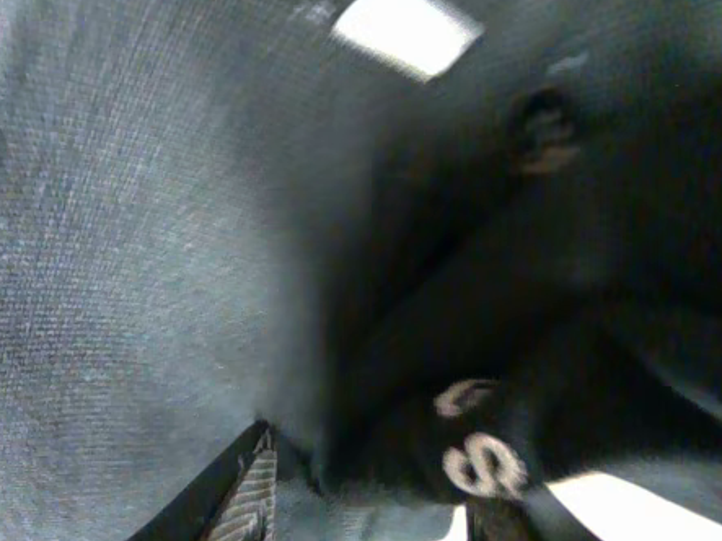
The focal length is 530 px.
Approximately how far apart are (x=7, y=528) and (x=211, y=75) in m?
0.099

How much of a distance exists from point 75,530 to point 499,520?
9.3 centimetres

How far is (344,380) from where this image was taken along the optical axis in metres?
0.119

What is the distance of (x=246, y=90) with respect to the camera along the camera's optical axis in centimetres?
8.7

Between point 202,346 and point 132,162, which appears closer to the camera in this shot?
point 132,162

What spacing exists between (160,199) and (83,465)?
59mm

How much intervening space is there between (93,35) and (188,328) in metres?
0.055

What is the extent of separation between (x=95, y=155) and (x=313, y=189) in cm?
3.7

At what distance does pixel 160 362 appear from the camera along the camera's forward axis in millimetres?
107

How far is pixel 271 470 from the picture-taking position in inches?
3.73

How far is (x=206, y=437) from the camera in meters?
0.116

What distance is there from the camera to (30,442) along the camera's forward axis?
0.103 meters

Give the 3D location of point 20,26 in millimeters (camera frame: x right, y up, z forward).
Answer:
(-45, 32, 70)

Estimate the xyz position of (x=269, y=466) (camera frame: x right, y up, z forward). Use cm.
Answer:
(-1.6, -3.5, 9.5)

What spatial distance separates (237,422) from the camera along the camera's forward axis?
4.60 inches

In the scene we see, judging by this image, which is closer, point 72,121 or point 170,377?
point 72,121

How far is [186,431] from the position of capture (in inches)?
4.50

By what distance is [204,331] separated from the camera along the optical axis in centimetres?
10.7

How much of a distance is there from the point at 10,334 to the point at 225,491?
53 mm

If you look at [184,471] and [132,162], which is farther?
[184,471]

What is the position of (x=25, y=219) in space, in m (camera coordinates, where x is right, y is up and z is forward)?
(-0.053, 0.008, 0.085)
